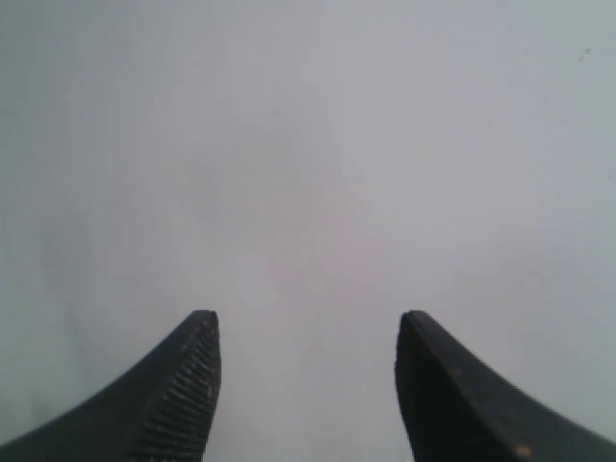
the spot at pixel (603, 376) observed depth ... 0.43 metres
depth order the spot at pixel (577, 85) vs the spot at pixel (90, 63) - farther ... The spot at pixel (90, 63)
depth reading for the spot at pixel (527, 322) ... 0.45 metres
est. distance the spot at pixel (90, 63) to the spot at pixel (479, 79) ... 0.50 metres
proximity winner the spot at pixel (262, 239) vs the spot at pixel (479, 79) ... The spot at pixel (479, 79)
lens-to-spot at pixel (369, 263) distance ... 0.51 metres
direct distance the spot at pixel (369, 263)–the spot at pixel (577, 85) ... 0.26 metres
